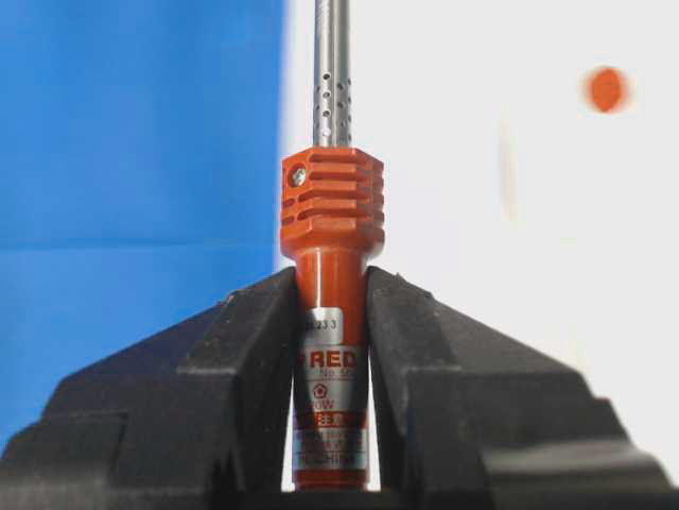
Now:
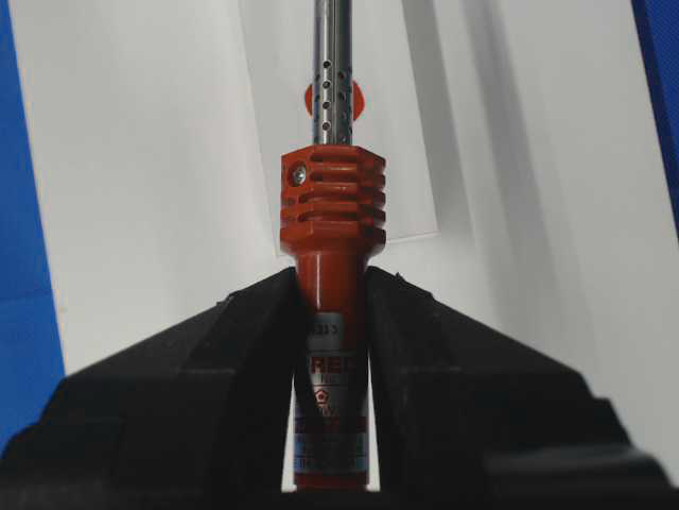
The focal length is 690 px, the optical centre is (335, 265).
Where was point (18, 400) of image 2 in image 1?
hidden
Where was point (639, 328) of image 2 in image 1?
out of view
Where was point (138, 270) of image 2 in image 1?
hidden
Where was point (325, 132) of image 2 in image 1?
moved
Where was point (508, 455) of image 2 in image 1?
on the gripper
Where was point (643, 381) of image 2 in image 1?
out of view
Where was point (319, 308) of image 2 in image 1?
moved
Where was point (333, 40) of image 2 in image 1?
moved
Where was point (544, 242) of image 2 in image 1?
out of view
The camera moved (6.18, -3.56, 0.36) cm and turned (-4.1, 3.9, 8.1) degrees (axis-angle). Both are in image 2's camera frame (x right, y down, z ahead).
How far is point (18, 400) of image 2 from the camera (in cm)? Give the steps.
In image 1: hidden, so can't triangulate
Estimated depth ≈ 25.2 cm
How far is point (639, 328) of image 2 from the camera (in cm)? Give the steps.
In image 1: out of view, so can't triangulate
Estimated depth ≈ 23.5 cm
